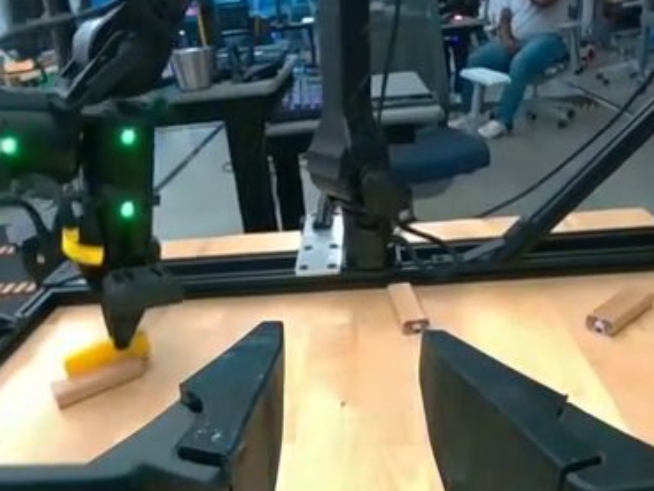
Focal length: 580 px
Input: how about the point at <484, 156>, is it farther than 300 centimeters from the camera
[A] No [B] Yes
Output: [A]
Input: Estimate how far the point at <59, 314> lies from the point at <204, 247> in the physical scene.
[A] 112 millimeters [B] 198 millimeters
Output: [B]
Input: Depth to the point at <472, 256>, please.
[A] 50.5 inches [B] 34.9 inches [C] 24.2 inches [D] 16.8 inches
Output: [C]
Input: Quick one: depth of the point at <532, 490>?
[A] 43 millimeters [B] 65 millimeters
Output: [B]
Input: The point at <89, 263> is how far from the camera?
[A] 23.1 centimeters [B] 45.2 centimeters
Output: [B]
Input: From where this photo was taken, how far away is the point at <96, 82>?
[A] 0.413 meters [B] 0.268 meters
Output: [A]
